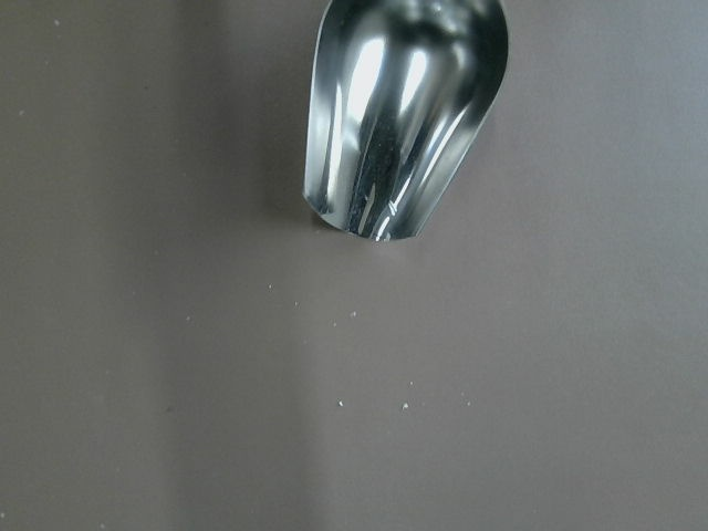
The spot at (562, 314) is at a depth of 0.304 meters.
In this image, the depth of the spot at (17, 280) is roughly 0.313 meters.
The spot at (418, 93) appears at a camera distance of 0.275 meters.
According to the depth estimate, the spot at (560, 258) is 0.301 meters from the camera.
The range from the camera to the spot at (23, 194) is 0.309 meters.
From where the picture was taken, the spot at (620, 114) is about 0.295 meters away.
